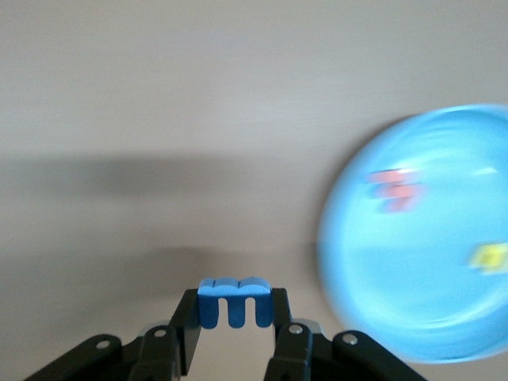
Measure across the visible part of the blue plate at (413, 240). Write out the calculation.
Actual span ~ 18.9 cm
Edge pixels: (413, 117), (413, 360)
Span in pixels = 360 - 117 = 243 px
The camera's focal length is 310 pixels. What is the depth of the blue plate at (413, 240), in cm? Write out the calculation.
Distance = focal length * actual span / span in pixels = 310 * 18.9 / 243 = 24.1 cm
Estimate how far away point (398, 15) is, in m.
0.220
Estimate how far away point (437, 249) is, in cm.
24.4
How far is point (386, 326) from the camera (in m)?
0.245
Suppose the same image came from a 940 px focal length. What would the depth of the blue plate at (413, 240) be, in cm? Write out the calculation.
Distance = focal length * actual span / span in pixels = 940 * 18.9 / 243 = 73.1 cm
